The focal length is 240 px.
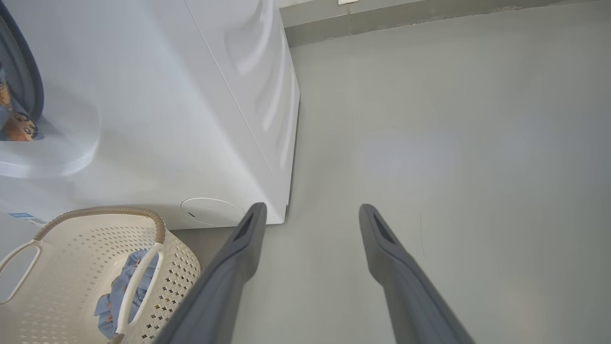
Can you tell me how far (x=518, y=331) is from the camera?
10.62 inches

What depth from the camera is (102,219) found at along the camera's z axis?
39.9 centimetres

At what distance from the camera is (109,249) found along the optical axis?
0.448 m

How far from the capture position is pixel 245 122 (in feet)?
0.965

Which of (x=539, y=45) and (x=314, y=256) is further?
(x=539, y=45)

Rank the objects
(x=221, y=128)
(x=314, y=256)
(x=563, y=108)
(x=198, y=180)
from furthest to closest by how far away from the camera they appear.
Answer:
(x=563, y=108)
(x=314, y=256)
(x=198, y=180)
(x=221, y=128)

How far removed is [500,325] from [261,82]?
1.491ft

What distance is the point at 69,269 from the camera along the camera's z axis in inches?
15.93

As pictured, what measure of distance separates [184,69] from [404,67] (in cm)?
63.2

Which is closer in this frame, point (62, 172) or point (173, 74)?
point (173, 74)

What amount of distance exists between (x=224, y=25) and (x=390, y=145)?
37.5 centimetres

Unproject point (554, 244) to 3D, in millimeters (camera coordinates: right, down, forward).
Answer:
(355, 105, 315)

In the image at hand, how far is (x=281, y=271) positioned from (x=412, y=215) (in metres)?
0.233

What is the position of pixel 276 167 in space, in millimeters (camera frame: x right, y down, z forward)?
(-46, -4, 400)

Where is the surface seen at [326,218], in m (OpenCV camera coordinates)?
(0.040, 0.086, 0.426)

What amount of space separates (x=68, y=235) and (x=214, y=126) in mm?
405

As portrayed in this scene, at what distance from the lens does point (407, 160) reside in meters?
0.463

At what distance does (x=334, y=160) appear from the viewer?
0.505 m

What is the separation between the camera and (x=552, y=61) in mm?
539

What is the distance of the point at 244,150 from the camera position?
11.27 inches

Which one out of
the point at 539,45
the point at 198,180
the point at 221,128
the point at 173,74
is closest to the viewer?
the point at 173,74

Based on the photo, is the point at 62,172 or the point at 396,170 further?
the point at 396,170

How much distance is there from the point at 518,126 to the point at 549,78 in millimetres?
196
